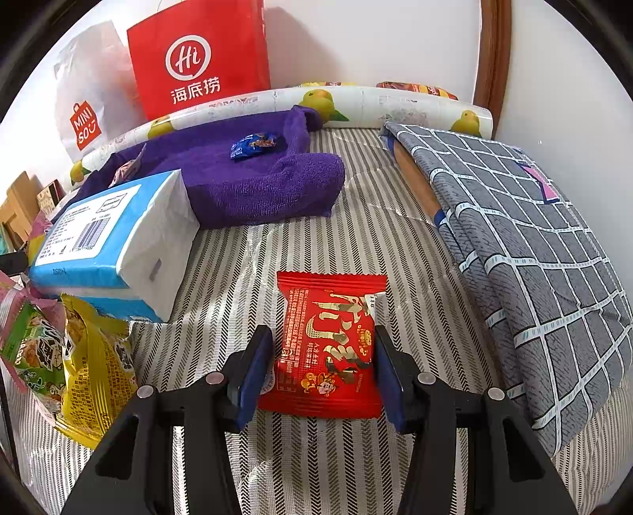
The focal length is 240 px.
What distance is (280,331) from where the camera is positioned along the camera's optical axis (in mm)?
126

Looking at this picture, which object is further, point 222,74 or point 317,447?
point 222,74

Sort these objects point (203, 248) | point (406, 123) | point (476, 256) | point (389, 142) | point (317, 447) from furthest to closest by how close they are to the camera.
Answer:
1. point (406, 123)
2. point (389, 142)
3. point (203, 248)
4. point (476, 256)
5. point (317, 447)

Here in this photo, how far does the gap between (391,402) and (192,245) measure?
0.558 ft

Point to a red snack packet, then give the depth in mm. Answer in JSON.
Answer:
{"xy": [328, 353], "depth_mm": 97}

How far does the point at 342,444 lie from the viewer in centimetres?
8.8

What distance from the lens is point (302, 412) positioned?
94 millimetres

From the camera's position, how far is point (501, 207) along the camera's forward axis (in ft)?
0.473

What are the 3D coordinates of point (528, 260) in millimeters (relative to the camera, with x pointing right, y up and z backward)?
(129, 6, -111)

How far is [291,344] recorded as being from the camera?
98 mm

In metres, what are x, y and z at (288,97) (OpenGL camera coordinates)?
(-0.045, 0.236, -0.272)

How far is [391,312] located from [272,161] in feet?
0.657

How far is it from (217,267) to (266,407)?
99 millimetres

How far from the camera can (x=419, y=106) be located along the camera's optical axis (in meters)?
0.281

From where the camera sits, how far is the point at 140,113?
29.5 cm

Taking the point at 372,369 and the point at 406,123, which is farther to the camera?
the point at 406,123

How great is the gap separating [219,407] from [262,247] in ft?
0.391

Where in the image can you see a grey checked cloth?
(534, 258)

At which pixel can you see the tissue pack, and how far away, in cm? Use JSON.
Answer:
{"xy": [119, 246], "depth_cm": 9.0}

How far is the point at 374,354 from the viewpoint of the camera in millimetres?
99
